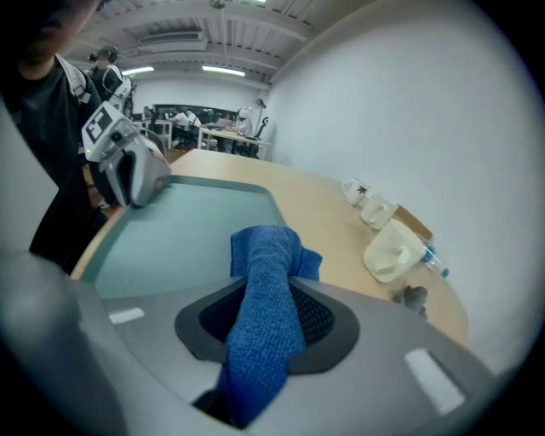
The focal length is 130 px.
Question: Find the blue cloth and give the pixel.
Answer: (x=264, y=316)

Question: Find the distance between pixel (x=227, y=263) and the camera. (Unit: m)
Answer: 0.14

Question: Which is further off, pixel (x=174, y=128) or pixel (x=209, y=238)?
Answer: pixel (x=174, y=128)

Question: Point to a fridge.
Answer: No fridge visible

